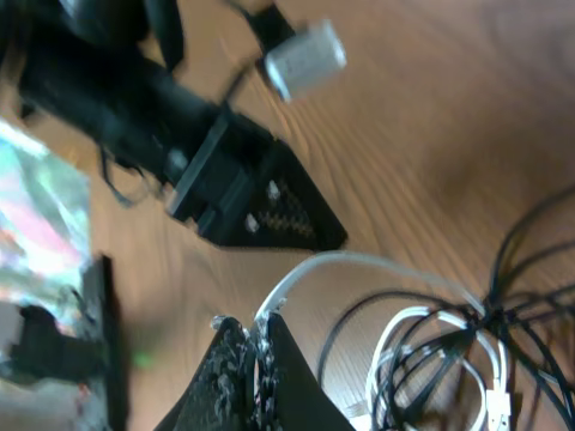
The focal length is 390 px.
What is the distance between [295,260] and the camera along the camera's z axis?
17.29 inches

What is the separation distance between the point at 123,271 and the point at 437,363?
505 millimetres

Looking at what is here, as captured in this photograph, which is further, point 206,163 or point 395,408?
point 395,408

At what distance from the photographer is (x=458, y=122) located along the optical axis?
40.0 centimetres

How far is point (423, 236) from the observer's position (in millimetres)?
369

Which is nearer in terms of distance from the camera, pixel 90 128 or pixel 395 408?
pixel 90 128

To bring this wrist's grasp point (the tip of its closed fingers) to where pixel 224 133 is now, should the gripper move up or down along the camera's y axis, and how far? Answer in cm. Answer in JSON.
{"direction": "up", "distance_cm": 7.5}

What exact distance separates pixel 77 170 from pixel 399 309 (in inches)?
34.52

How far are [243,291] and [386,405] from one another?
204mm

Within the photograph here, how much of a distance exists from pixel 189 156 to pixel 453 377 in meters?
0.256

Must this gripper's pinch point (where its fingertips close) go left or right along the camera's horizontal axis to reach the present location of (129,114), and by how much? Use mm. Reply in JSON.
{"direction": "left", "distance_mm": 72}

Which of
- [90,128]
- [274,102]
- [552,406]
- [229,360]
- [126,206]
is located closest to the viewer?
[229,360]

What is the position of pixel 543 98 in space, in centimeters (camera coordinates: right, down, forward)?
(22.2, -10.2, 36.3)

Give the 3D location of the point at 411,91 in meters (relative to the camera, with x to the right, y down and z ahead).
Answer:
(0.137, -0.139, 0.451)

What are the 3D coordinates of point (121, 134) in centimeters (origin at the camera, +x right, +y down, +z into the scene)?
(-8.9, -4.3, 19.9)

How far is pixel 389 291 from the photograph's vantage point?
0.364 metres

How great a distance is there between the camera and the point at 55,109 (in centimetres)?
19.2

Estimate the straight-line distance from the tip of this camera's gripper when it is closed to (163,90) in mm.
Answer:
161

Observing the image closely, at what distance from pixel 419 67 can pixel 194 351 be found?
425mm

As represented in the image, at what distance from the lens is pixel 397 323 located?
34.8 centimetres

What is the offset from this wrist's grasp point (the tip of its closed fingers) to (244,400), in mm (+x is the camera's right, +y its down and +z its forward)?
(4, -4, -31)

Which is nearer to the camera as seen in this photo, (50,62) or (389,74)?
(50,62)

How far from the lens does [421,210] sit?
1.252 ft

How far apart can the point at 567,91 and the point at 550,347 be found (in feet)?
0.708

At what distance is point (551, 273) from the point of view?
0.994ft

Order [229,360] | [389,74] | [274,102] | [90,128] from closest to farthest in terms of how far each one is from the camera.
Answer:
1. [229,360]
2. [90,128]
3. [389,74]
4. [274,102]

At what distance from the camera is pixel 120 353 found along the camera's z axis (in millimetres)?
539
